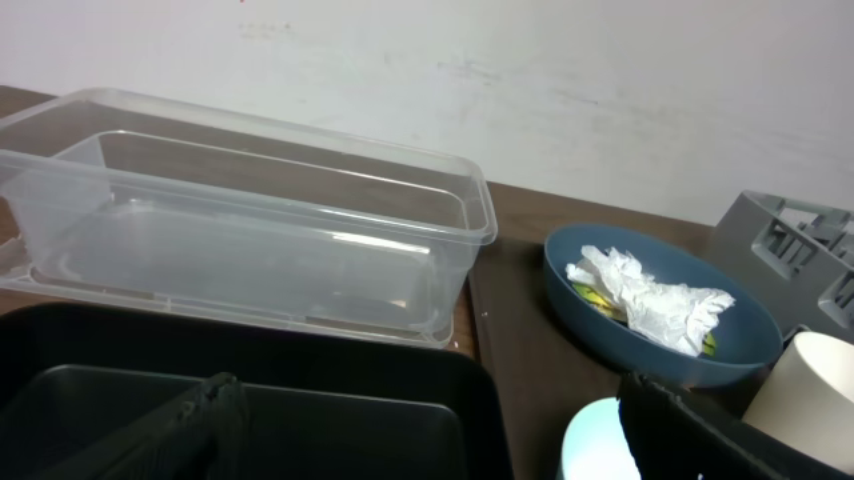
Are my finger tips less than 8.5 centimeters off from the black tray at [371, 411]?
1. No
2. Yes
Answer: 1.
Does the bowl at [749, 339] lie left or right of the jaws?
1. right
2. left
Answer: 1.
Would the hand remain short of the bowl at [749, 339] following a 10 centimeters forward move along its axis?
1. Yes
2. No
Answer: 1.
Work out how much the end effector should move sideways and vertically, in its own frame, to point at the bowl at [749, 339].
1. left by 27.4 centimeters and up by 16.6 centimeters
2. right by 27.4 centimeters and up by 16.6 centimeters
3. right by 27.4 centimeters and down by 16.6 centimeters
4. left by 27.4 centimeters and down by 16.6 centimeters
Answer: 3.
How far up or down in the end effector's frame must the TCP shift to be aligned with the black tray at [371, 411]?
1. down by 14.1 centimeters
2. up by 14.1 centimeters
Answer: 1.
